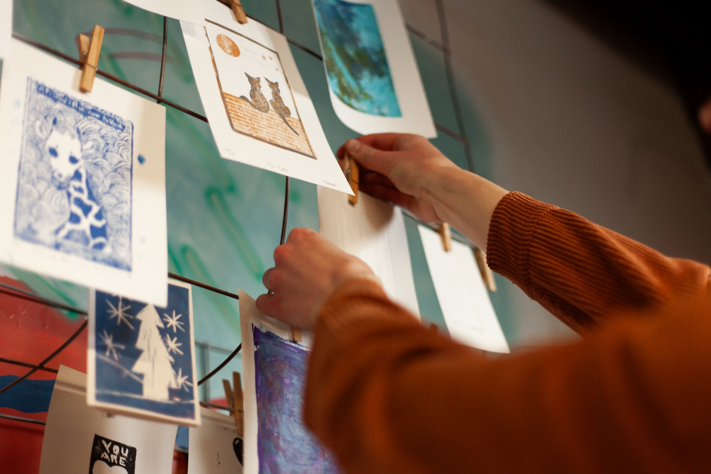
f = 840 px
What depth would a depth sensor at the camera report for the wooden clothespin at (89,57)? 87.8cm
Checking: how far is the printed artwork at (75,177) from my camera right now? 82.2cm
Which one's nearer, point (477,329) or point (490,368)? Point (490,368)
Taking point (156,219) as the reference, how far behind it is point (358,223) in depth? 31.3cm
Estimate how far the printed artwork at (75,177) lies from the wooden clothespin at (89,57) in the physical scene. 14.2cm
Please estimate how far point (490,368) lies from point (358,223). 55.9cm
